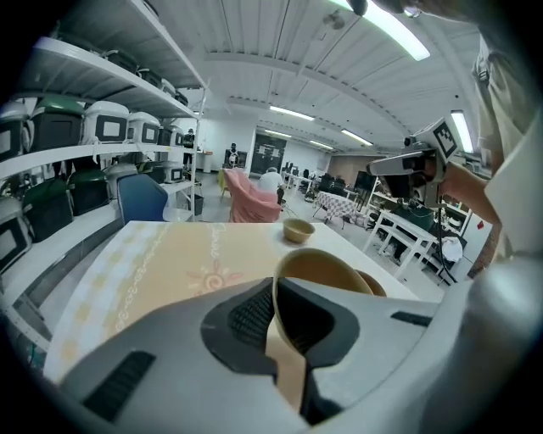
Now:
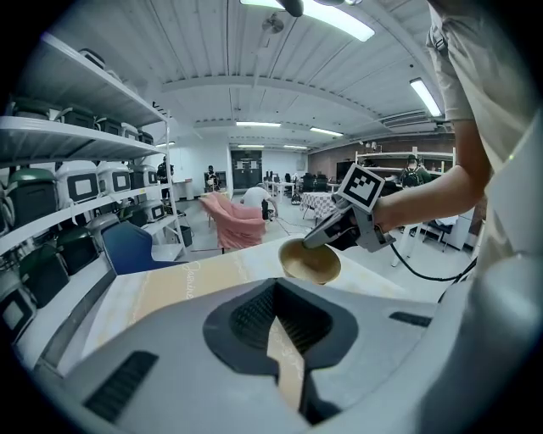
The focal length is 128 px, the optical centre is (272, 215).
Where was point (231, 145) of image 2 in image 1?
[258, 128]
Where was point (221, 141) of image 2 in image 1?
[249, 121]
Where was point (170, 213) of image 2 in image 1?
[188, 178]
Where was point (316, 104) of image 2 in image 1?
[354, 108]
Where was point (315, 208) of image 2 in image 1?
[328, 209]
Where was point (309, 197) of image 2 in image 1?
[325, 196]
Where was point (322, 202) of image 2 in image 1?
[337, 205]
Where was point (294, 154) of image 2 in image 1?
[318, 152]
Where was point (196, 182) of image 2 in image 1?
[215, 157]
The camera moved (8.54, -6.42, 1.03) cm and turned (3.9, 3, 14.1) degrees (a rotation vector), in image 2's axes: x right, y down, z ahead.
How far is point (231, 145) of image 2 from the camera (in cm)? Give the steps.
Same point in image 1: (258, 128)
Lens distortion: too large to triangulate
Depth ≈ 479.7 cm
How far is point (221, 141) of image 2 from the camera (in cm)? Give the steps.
Same point in image 1: (249, 121)
Lens distortion: too large to triangulate
Depth ≈ 431.4 cm
